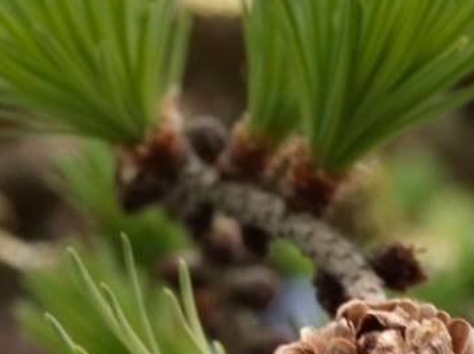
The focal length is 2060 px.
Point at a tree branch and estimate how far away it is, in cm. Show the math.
Location: (275, 223)
Opposite edges: (181, 175), (381, 281)
Size in the image = √((381 − 181)² + (281 − 175)²) = 226 px
Actual size ≈ 1.7 cm
Distance = focal length × actual size / size in the image = 2060 × 1.7 / 226 = 15.5 cm
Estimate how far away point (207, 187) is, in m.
0.156
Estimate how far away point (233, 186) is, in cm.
15.6
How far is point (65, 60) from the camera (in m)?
0.151
